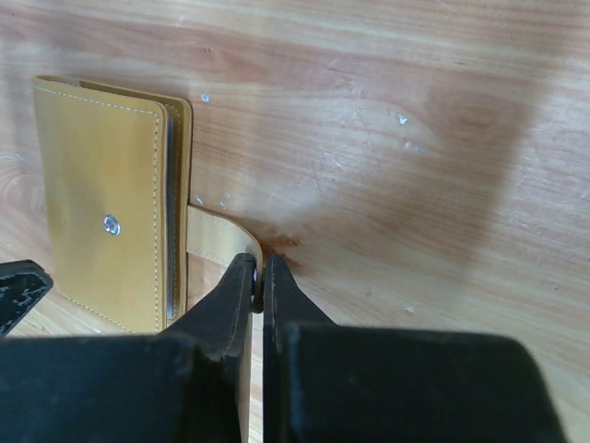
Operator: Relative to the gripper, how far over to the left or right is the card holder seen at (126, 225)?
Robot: 0.046 meters to the left
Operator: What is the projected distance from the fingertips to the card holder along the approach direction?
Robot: 0.018 meters
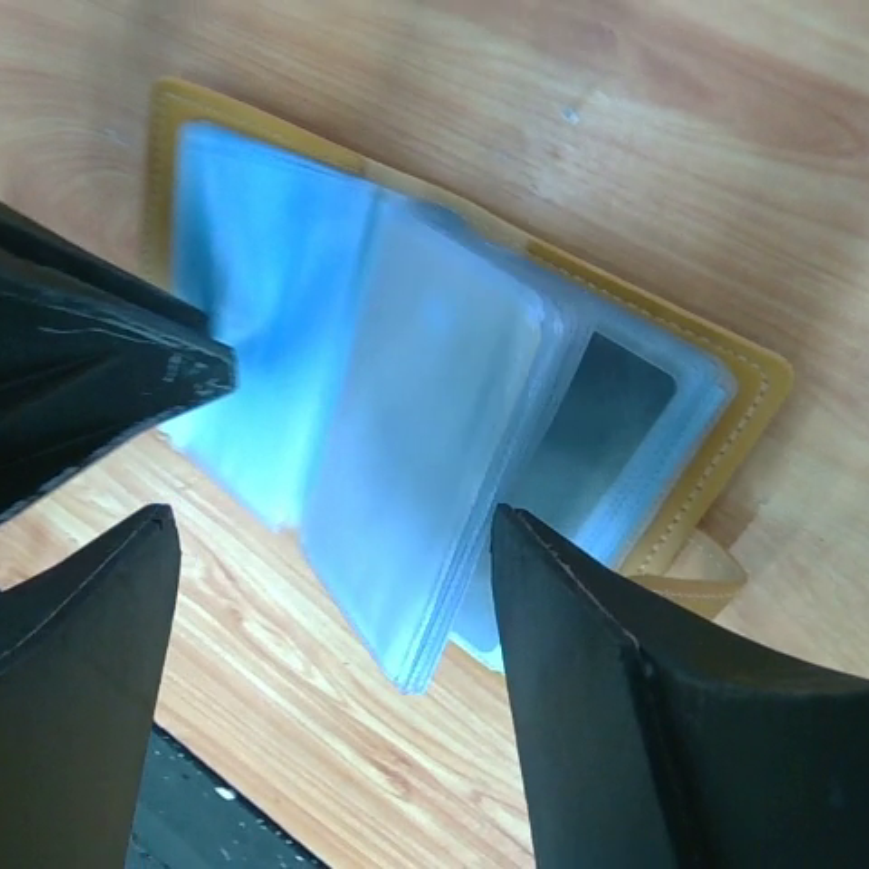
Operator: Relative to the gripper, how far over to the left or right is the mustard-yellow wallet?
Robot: 0.033 meters to the right
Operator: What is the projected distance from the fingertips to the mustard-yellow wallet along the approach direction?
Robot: 0.024 meters
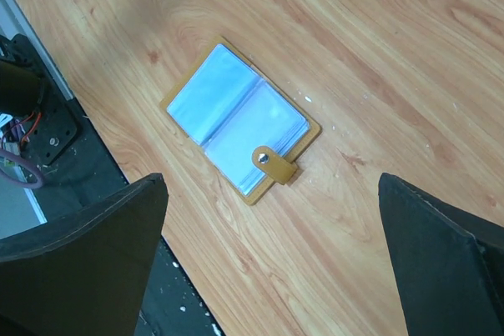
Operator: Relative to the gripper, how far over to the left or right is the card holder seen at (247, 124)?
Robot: 0.019 meters to the left
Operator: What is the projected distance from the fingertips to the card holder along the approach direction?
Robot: 0.155 meters
